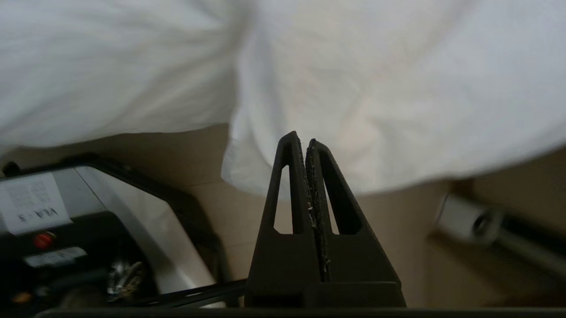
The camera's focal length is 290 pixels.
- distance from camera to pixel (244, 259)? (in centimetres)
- 87.6 centimetres
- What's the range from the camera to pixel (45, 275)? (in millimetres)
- 552 millimetres
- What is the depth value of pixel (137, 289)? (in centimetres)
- 56.8 centimetres
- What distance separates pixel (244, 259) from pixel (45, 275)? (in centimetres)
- 48.3 centimetres
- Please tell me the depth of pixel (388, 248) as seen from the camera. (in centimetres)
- 95.6 centimetres
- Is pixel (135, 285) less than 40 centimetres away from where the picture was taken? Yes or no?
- no
